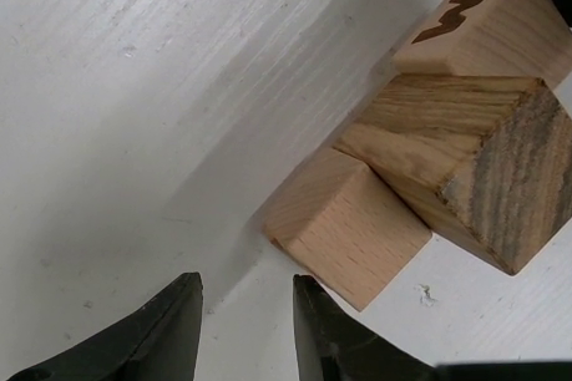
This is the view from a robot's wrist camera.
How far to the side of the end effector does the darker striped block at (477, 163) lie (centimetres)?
right: 4.6
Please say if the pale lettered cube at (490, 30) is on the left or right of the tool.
right
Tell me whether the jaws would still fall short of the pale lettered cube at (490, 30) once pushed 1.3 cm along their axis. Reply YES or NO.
YES
